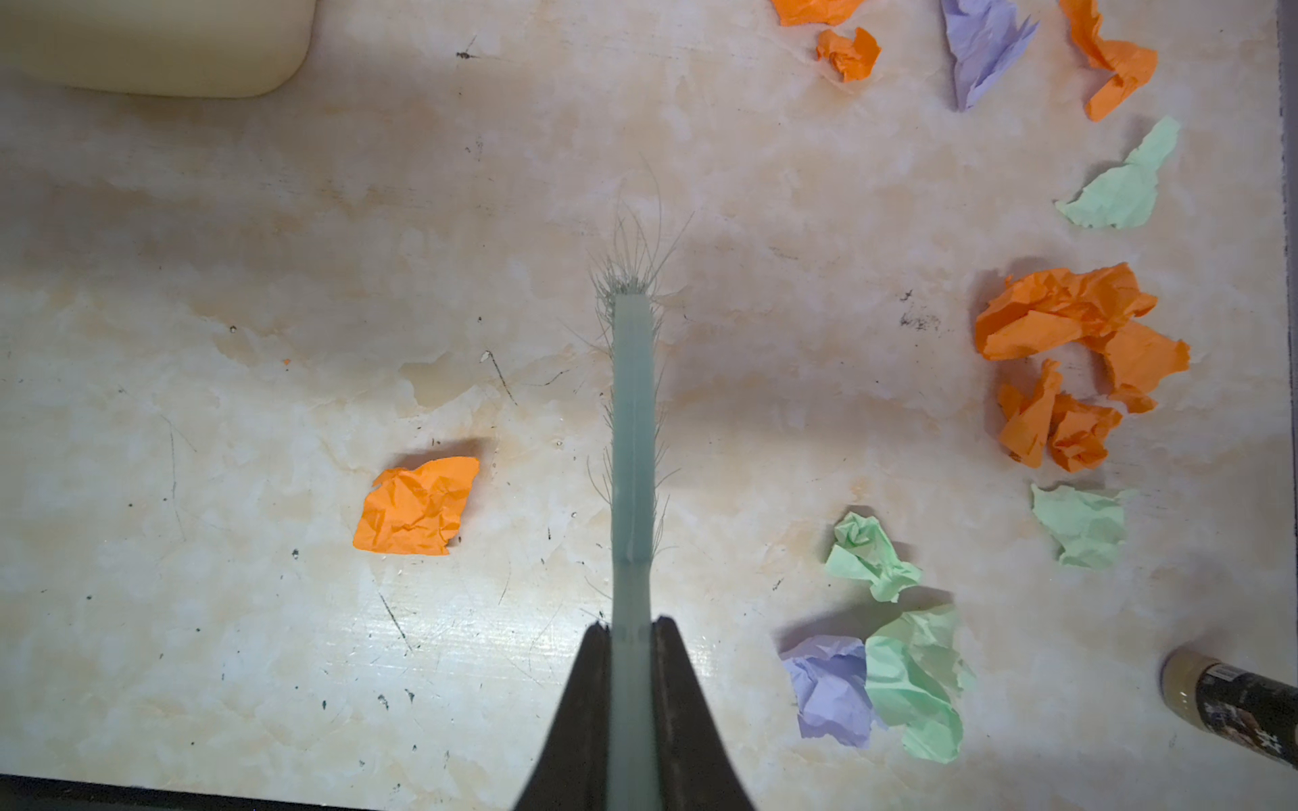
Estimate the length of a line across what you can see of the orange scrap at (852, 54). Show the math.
True size ≈ 3.8 cm
Edge pixels: (817, 57), (879, 53)
Size in the image = sqrt((879 - 817)^2 + (57 - 53)^2) = 62 px
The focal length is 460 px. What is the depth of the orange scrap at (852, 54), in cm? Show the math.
Depth = focal length * true size / size in the image = 460 * 3.8 / 62 = 28.2 cm
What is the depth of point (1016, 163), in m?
0.30
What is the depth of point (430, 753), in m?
0.25
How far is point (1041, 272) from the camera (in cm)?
27.8
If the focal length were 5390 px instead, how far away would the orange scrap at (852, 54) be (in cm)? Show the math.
Depth = focal length * true size / size in the image = 5390 * 3.8 / 62 = 330.4 cm
